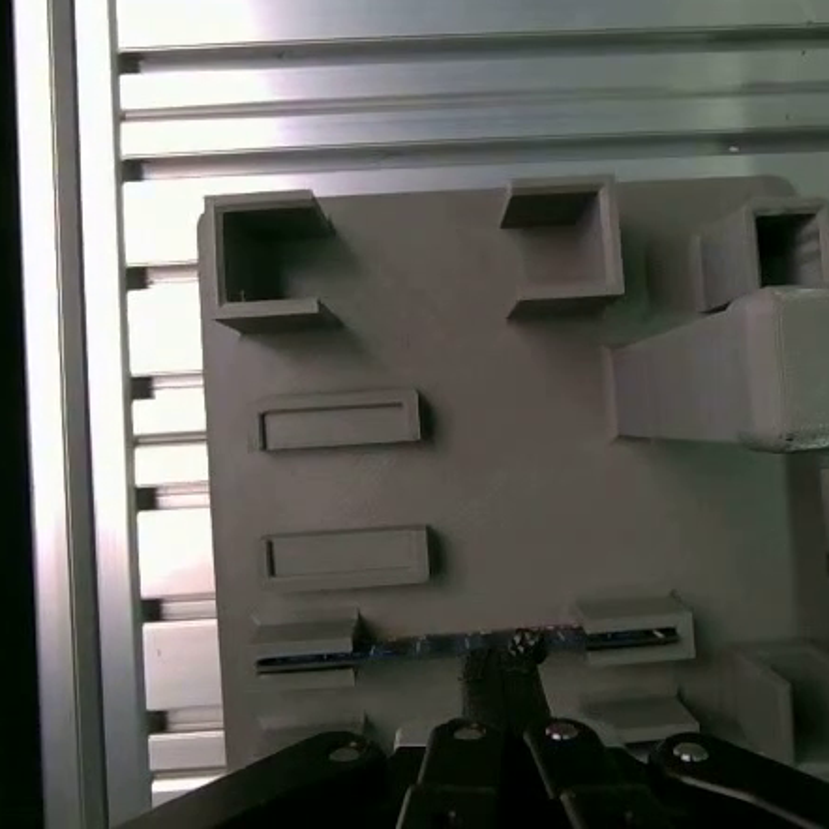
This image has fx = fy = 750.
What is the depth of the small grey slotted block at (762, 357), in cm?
13.2
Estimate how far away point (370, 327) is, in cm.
26.0
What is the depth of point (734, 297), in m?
0.238
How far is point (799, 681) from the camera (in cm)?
24.6
